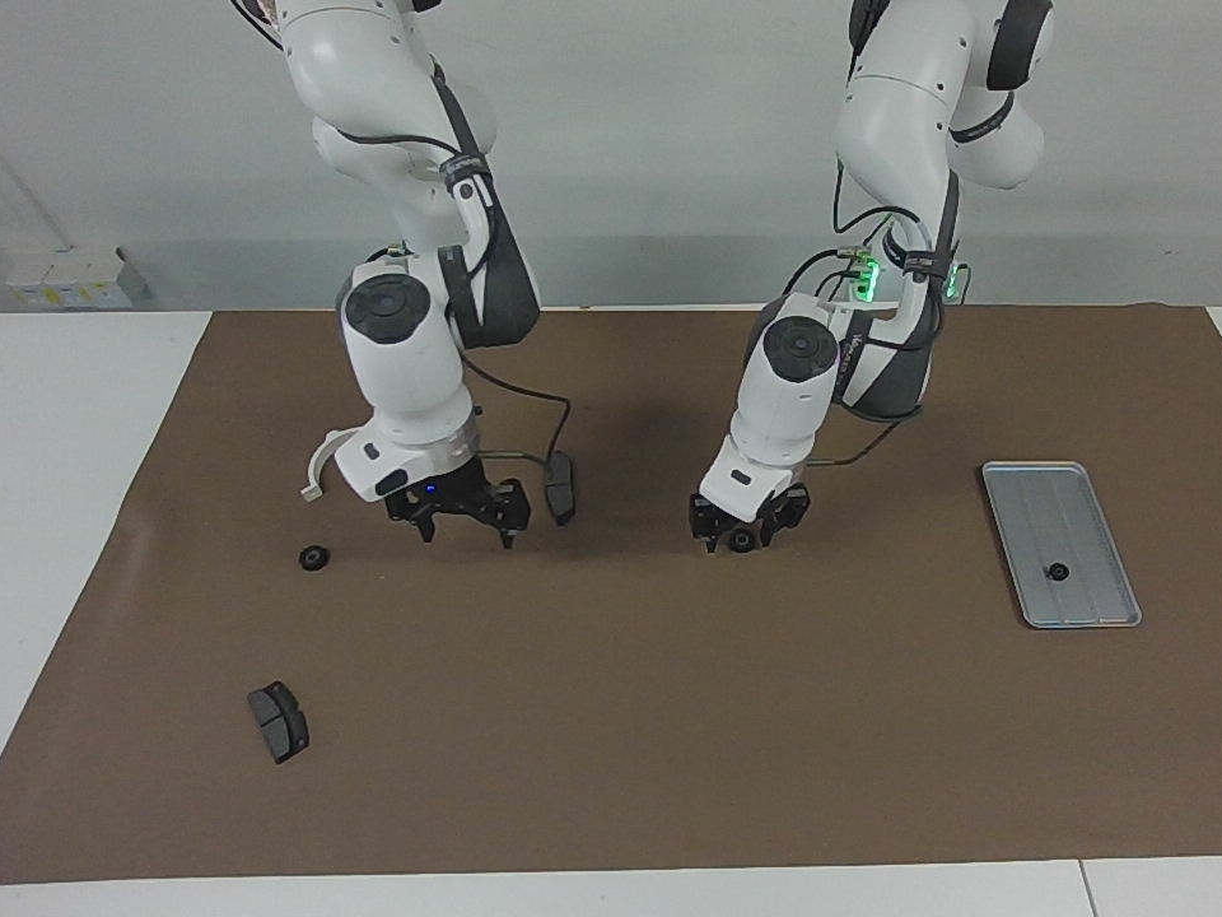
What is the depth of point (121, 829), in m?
0.792
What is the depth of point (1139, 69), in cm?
161.8
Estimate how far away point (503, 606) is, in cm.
94.0
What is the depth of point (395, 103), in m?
0.709
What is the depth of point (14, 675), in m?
0.876
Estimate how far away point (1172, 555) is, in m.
0.998
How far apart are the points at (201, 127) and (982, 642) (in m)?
1.772
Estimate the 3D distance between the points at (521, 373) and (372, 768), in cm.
57.2
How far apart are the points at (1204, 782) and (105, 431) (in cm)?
143.5
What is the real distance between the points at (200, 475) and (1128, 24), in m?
1.821
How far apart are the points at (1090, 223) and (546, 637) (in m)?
1.732
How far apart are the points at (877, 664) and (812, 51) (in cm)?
123.4
